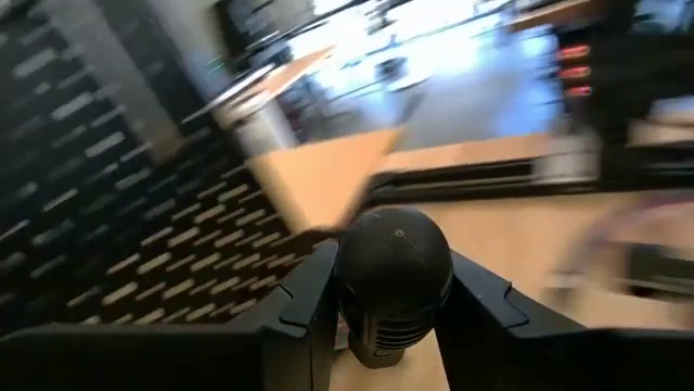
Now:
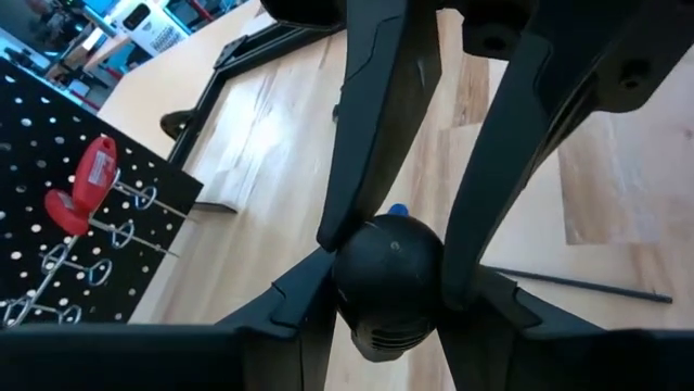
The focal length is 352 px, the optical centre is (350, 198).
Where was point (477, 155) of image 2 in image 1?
moved
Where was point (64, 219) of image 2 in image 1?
hidden
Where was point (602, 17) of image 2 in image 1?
moved
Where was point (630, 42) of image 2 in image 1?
moved
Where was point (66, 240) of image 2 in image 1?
hidden
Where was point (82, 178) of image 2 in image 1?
hidden
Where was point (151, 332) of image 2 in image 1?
on the gripper
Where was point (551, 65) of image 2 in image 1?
moved
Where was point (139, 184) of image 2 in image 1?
hidden
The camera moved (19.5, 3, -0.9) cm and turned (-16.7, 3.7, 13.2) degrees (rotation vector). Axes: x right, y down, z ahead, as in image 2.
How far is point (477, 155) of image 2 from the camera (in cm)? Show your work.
Same point in image 1: it moved, so can't triangulate
Depth by eye: about 7.3 cm
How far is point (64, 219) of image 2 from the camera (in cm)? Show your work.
Same point in image 1: hidden, so can't triangulate
Depth by eye: about 28.0 cm
